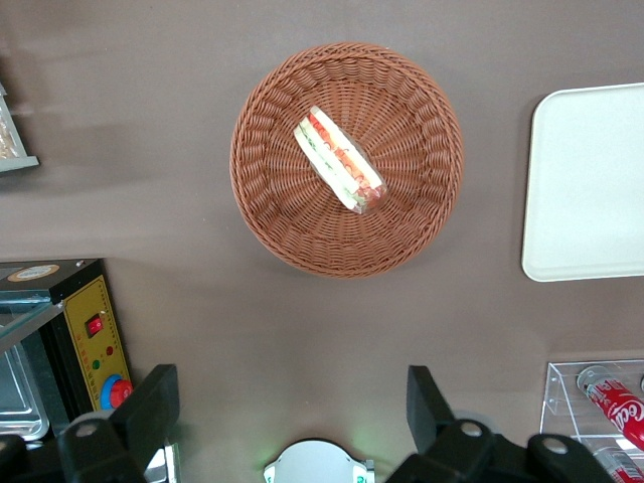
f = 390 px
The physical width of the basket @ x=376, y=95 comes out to 288 millimeters.
